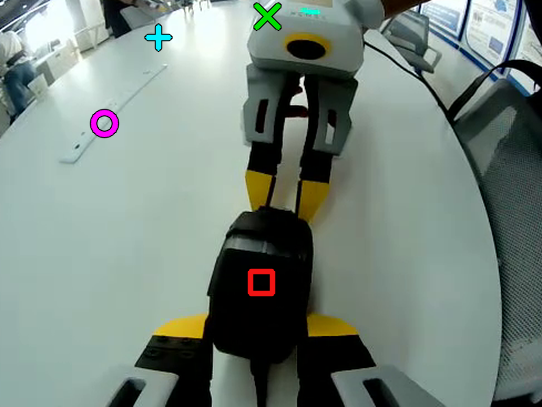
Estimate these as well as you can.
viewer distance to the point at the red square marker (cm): 9
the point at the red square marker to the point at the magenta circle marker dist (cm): 37
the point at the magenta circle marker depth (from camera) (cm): 29
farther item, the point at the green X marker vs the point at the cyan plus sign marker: point at the cyan plus sign marker
